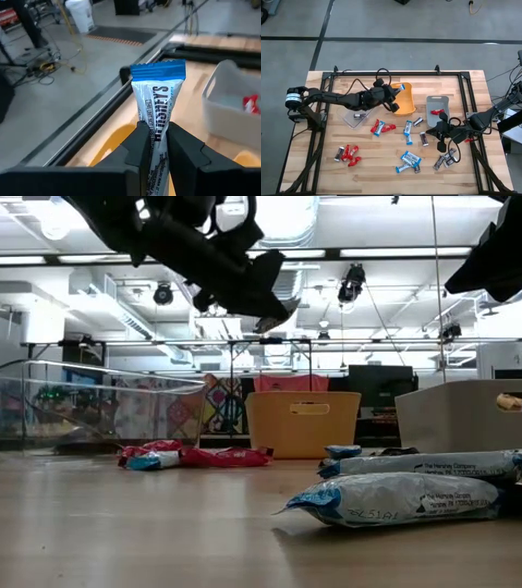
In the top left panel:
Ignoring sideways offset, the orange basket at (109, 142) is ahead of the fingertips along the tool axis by 0.133 m.
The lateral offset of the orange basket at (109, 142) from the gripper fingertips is 0.057 m left.
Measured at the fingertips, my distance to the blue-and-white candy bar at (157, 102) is 0.020 m.
